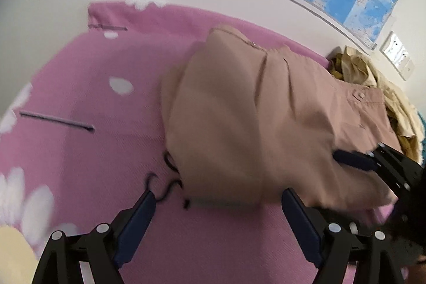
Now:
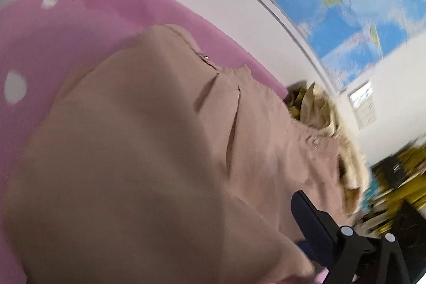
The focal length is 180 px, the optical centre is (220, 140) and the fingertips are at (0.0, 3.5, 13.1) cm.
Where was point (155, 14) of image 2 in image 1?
[200, 25]
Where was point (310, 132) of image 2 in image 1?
[354, 87]
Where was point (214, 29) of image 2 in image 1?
[250, 24]
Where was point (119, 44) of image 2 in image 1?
[189, 49]
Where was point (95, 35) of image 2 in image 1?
[163, 49]
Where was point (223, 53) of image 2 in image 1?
[264, 40]
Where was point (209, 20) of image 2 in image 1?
[244, 19]
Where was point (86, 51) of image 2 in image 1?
[164, 58]
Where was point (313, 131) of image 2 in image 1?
[357, 86]
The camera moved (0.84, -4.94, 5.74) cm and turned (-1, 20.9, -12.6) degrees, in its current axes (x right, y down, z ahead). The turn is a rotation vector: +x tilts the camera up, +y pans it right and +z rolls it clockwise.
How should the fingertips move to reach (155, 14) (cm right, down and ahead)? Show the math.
In image 1: (200, 25)
Lens distortion: too large to triangulate
Estimated depth: about 20.7 cm
Right of the camera: about -9.8 cm
Down from the camera: about -19.0 cm
Offset = (right, down, depth) - fingertips = (-9.8, -19.0, 20.7) - (0.0, 3.5, 13.1) = (-9.8, -22.5, 7.6) cm
Between the fingers? no
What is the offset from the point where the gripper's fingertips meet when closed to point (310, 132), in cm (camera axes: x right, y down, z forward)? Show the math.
In image 1: (354, 87)
Lens distortion: too large to triangulate
Estimated depth: about 29.9 cm
Right of the camera: about 16.4 cm
Down from the camera: about -1.5 cm
Offset = (right, down, depth) - fingertips = (16.4, -1.5, 29.9) - (0.0, 3.5, 13.1) = (16.4, -5.0, 16.8) cm
Between the fingers? no
